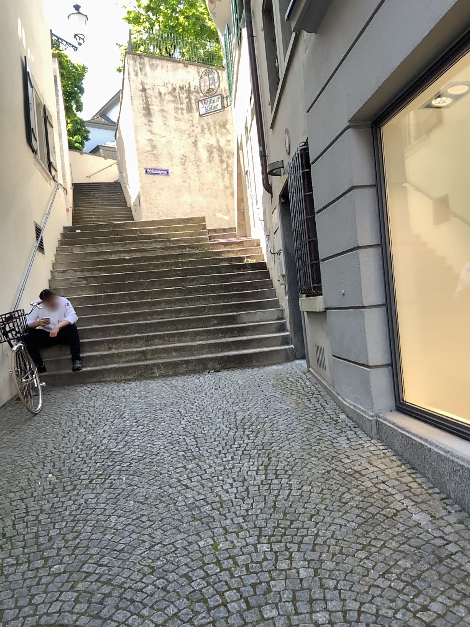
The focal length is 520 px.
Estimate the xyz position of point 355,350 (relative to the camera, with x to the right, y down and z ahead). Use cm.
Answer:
(86, 28, 380)

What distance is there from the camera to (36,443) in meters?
4.08

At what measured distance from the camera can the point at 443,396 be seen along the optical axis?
3.56 meters

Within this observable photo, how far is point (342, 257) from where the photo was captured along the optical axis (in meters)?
3.82

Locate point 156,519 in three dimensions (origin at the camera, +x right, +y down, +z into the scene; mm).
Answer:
(-403, 1055, 2662)

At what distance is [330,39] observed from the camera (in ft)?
12.0

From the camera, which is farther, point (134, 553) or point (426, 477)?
point (426, 477)

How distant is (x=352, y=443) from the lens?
3447 millimetres

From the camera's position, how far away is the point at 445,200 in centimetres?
358

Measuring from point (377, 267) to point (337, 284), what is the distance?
0.49 metres

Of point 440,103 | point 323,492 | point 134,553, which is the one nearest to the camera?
point 134,553

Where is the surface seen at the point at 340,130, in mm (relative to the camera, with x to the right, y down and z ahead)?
(714, -1244, 3582)

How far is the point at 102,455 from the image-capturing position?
12.1 ft

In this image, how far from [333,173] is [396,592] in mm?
2824

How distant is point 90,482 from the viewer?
127 inches

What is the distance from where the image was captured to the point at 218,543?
2369mm

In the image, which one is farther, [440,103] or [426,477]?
[440,103]

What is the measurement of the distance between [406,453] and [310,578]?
121 centimetres

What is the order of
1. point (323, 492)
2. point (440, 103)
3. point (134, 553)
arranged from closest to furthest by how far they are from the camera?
1. point (134, 553)
2. point (323, 492)
3. point (440, 103)

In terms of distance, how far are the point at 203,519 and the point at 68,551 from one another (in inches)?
25.4

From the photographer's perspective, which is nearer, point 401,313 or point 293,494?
point 293,494

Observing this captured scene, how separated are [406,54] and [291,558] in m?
2.42

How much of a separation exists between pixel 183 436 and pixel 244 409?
781mm
